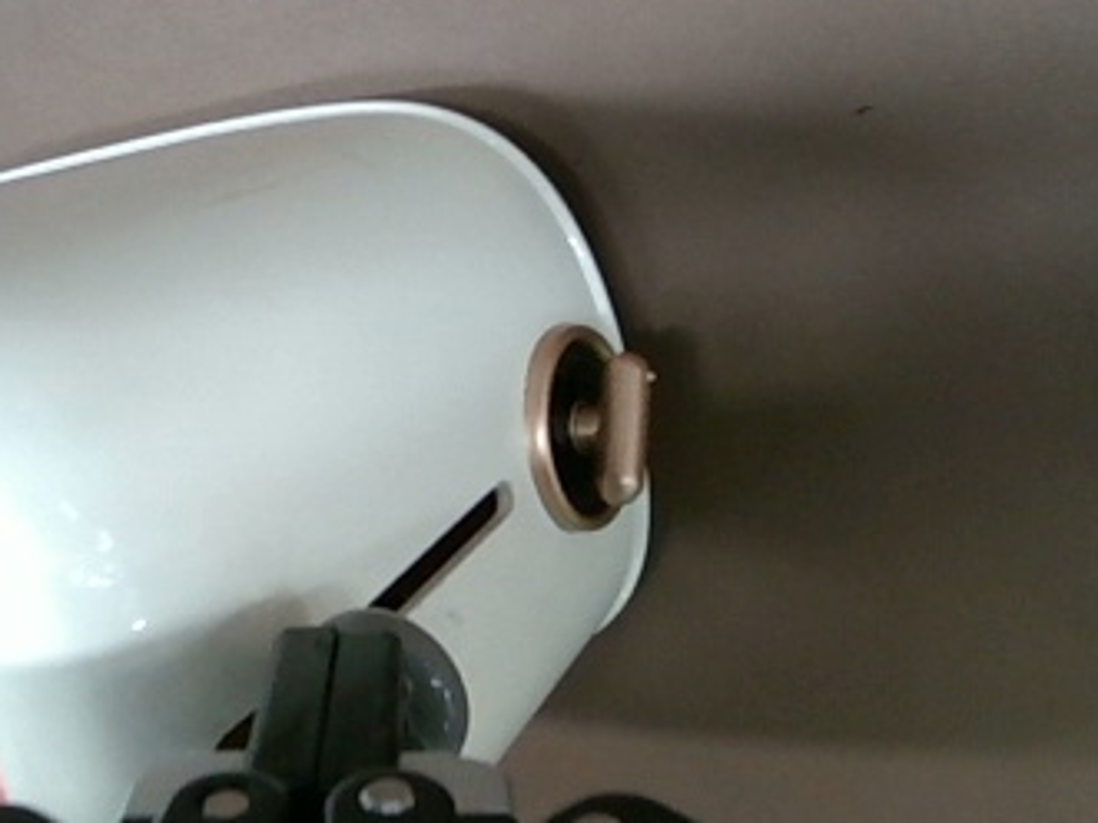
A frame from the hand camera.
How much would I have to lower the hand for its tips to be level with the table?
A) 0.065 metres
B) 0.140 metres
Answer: B
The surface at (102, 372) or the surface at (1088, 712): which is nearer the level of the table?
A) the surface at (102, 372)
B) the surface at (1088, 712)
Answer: B
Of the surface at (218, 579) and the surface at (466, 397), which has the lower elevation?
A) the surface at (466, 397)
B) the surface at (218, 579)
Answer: A
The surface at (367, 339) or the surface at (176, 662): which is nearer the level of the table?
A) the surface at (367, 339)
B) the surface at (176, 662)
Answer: A
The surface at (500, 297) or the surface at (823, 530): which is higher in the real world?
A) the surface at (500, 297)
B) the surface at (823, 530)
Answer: A
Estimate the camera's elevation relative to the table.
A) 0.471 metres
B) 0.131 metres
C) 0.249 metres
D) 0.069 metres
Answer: C
